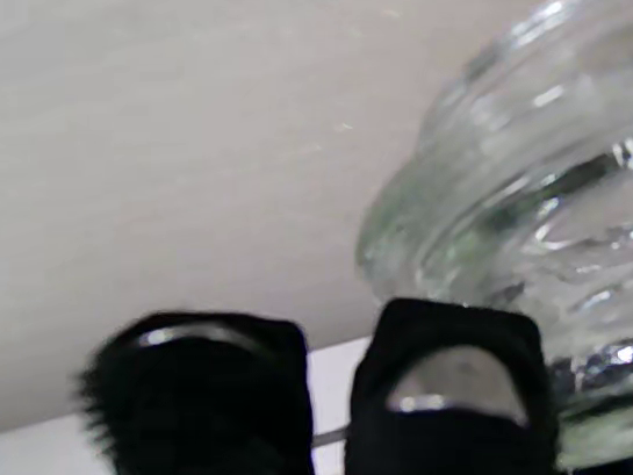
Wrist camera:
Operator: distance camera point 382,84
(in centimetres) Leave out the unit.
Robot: 21.6
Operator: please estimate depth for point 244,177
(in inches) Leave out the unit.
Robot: 10.3
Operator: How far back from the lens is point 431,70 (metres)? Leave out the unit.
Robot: 0.212
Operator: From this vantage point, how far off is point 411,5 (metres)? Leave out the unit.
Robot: 0.185
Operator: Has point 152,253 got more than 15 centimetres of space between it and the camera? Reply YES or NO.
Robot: YES
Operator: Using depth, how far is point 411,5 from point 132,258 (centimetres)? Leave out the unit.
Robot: 18.2
